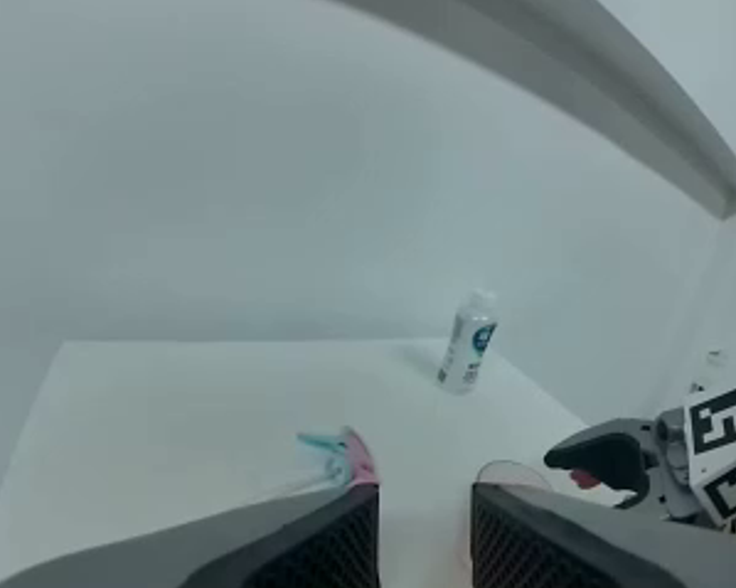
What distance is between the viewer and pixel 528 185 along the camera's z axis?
0.770 metres

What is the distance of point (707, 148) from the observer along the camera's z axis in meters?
0.894

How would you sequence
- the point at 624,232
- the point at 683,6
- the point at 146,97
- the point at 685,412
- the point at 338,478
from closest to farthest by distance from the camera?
the point at 685,412 < the point at 338,478 < the point at 146,97 < the point at 683,6 < the point at 624,232

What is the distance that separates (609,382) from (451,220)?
1079mm

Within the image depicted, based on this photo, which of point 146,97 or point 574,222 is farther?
point 574,222

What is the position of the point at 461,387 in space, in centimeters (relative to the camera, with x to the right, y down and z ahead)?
(15.5, 15.9, 59.8)

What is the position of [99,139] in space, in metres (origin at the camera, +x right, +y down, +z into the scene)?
(-0.398, -0.225, 0.480)

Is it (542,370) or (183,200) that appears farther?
(542,370)

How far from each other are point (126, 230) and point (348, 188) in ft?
1.197

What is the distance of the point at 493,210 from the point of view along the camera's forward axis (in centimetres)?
76.4

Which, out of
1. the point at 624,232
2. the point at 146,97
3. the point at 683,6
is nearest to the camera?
the point at 146,97

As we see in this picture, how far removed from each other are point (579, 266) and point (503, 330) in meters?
0.302

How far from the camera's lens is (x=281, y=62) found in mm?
528

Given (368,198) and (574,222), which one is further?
(574,222)

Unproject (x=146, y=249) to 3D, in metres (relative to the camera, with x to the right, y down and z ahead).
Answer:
(-0.353, -0.071, 0.562)

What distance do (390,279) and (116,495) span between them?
56.5 centimetres

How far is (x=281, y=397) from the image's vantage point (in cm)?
51.1

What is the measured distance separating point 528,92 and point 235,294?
0.703m

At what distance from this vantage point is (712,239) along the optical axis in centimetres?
122.8

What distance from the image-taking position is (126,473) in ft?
1.110

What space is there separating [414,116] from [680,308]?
1521mm

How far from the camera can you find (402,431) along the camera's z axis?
0.489 metres

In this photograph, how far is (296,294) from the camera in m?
0.680
